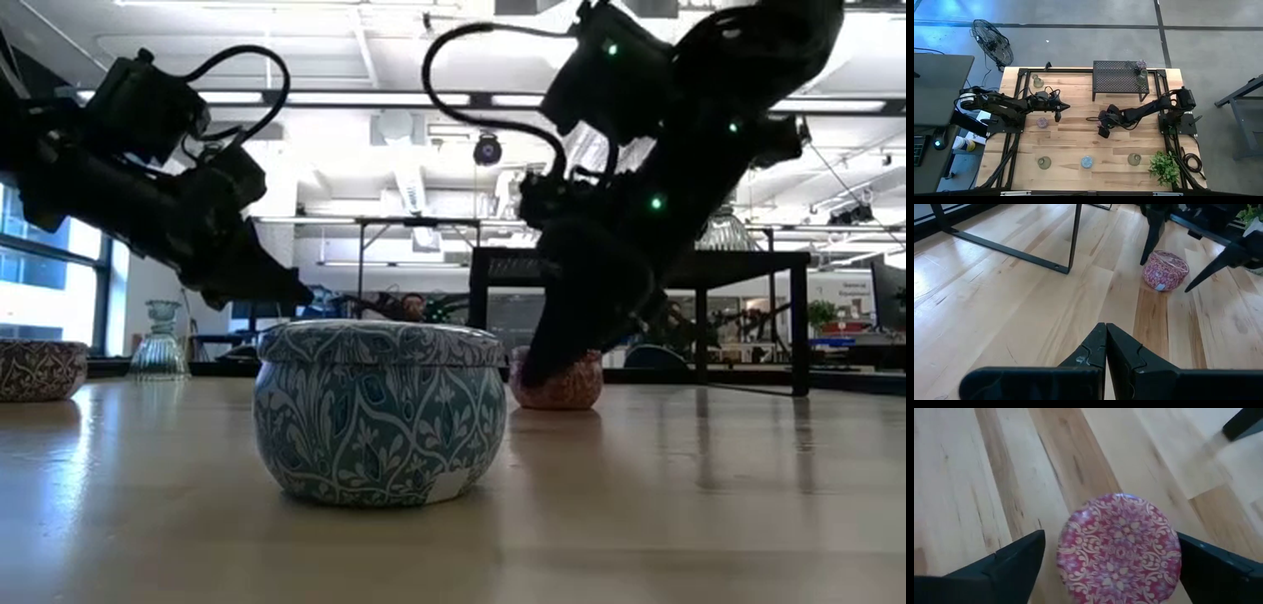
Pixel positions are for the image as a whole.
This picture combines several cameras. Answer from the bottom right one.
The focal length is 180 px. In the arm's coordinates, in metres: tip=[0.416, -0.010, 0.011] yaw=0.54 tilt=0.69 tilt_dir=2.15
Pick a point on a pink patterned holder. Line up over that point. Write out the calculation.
Pink patterned holder: pixel (1120, 546)
Going straight down, the gripper lands at: (1108, 537)
Error right in the image ~ 0.003 m
Error up in the image ~ -0.009 m
Image right, in the arm's axes = (cos(yaw), sin(yaw)) = (cos(0.54), sin(0.54)) = (0.858, 0.514)
Image up, in the arm's axes = (-sin(yaw), cos(yaw)) = (-0.514, 0.858)
Move = error right * image right + error up * image up = 0.003 * (0.858, 0.514) + (-0.009) * (-0.514, 0.858) = (0.007, -0.006) m
Goal = tip + move = (0.416, -0.010) + (0.007, -0.006) = (0.423, -0.016) m
Length of the move = sqrt(0.007**2 + (-0.006)**2) = 0.009 m
Lined up already (within 0.02 m)? 0.009 < 0.02, so yes
